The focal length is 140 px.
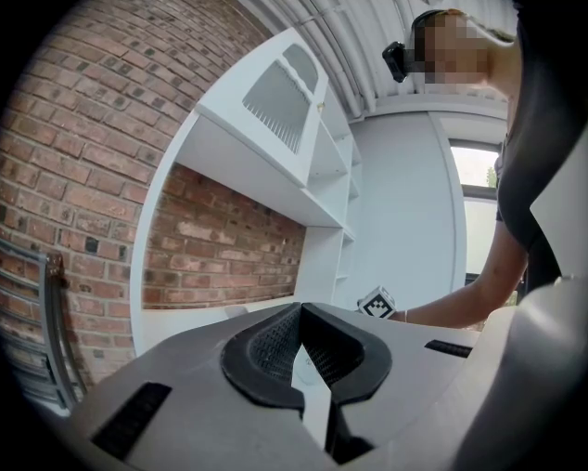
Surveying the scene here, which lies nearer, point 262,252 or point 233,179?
point 233,179

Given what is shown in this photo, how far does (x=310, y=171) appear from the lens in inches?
31.35

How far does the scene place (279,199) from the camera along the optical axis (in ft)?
1.61

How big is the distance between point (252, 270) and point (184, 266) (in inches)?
12.11

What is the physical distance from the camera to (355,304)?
0.87 metres

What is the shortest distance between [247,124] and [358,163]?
1.07 metres

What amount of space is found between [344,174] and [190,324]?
3.158 ft

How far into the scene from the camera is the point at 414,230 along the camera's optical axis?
797 millimetres

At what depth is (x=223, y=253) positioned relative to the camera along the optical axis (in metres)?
0.52

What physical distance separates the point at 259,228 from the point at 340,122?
0.79m

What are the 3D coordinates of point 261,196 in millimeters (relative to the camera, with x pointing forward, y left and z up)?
(496, 120, 142)

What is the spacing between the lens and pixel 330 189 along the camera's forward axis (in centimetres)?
76.5

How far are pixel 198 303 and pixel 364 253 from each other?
99.3 cm

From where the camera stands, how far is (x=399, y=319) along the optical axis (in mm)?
252

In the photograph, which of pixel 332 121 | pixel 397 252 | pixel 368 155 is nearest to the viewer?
pixel 332 121

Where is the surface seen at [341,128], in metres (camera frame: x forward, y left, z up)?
(0.731, -0.298, 0.674)

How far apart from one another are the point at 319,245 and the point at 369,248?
0.43 metres

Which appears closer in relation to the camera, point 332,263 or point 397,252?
point 332,263

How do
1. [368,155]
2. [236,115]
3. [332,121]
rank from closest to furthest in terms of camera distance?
[236,115]
[332,121]
[368,155]

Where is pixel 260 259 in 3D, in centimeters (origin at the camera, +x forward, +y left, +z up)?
(68.2, 16.8, -12.0)

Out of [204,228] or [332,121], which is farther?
[332,121]

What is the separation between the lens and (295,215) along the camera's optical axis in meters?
0.67

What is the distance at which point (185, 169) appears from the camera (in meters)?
0.38
